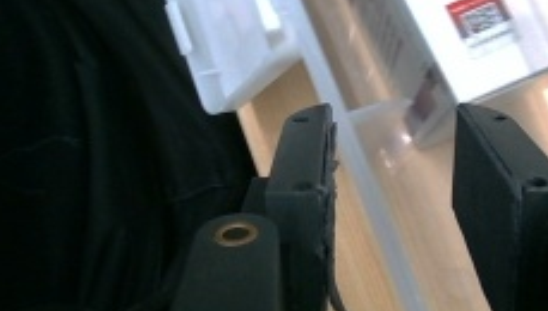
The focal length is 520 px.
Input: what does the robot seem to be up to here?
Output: reaching into a plastic bin
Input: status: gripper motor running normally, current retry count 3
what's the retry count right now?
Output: it's 3
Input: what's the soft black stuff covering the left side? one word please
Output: fabric
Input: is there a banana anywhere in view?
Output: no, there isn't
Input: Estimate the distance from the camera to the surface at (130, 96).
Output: 28.4 centimetres
